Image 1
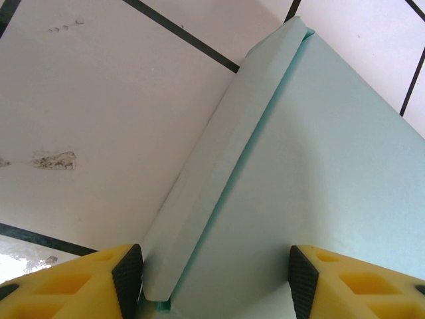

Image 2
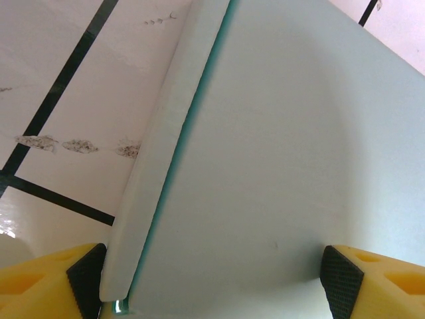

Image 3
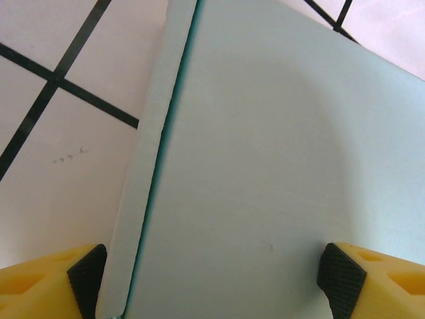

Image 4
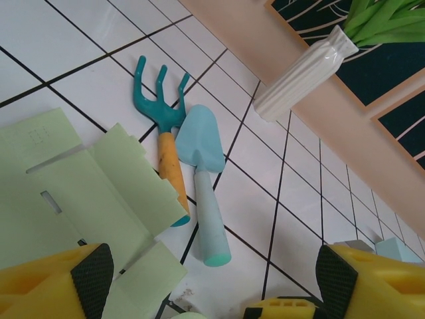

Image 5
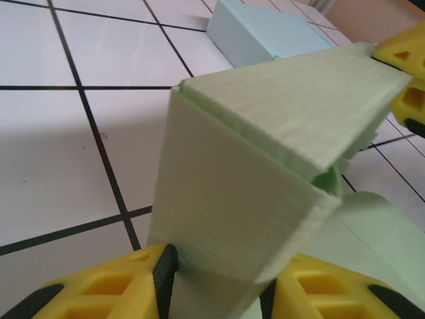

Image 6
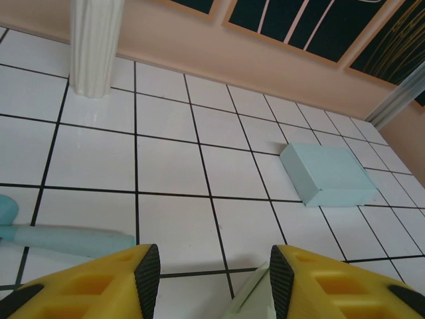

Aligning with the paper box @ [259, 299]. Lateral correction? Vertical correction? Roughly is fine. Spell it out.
right by five centimetres, down by eighteen centimetres

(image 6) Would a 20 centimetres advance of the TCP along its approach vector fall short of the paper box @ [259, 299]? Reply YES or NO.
NO

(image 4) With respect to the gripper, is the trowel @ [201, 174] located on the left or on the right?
left

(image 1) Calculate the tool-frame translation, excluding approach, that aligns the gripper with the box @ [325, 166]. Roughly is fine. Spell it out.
right by four centimetres, up by three centimetres

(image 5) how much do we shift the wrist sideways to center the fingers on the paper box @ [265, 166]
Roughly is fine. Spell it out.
right by one centimetre

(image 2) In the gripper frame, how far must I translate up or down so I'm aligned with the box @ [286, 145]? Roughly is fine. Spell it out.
up by four centimetres

